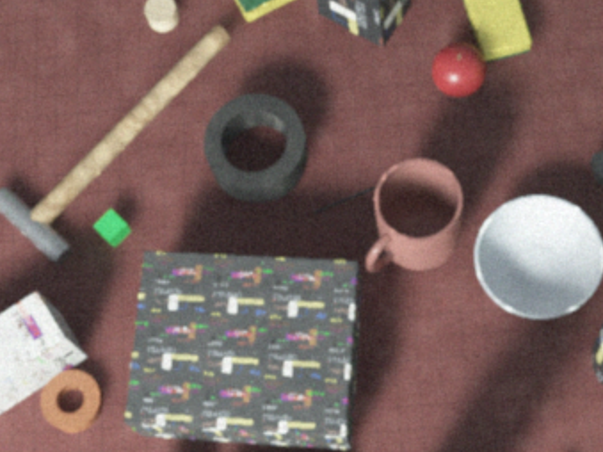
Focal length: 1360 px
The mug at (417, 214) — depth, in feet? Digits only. 5.0
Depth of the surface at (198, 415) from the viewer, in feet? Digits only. 4.6
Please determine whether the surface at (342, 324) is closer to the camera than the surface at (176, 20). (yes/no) yes
